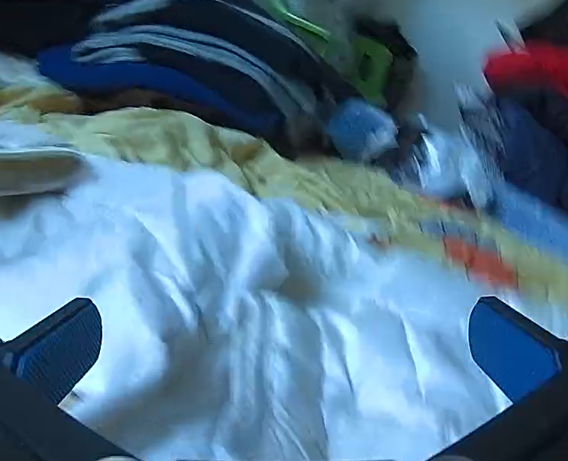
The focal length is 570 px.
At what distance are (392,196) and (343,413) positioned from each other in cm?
39.6

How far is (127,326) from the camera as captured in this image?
211mm

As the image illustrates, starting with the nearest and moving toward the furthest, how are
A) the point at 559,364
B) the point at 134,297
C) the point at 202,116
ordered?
1. the point at 559,364
2. the point at 134,297
3. the point at 202,116

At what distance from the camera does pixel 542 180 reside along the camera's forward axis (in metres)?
1.335

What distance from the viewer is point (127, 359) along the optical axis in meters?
0.201

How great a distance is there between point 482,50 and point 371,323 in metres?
2.214

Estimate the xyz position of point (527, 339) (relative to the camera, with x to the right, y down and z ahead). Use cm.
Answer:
(5.0, 2.3, 10.9)

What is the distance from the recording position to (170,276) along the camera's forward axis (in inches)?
9.28

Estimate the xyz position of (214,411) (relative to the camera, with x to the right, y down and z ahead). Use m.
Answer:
(-0.028, 0.072, 0.219)

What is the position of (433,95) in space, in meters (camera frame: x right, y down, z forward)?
(0.655, -0.581, 2.390)

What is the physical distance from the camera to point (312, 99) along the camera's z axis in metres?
0.584

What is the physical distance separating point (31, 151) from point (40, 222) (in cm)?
4.3

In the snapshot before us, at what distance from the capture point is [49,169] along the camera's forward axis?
0.978ft

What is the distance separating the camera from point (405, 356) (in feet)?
0.909

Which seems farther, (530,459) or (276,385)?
(276,385)

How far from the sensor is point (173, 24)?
1.827 feet

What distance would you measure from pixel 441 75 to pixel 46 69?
2088 mm

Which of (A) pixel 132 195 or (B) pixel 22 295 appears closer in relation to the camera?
(B) pixel 22 295

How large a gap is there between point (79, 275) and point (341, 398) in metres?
0.126

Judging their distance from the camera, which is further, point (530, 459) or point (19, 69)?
point (19, 69)

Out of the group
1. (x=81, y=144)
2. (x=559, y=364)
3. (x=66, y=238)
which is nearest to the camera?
(x=559, y=364)

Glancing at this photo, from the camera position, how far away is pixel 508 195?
782 mm

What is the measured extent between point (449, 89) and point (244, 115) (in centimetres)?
200.0
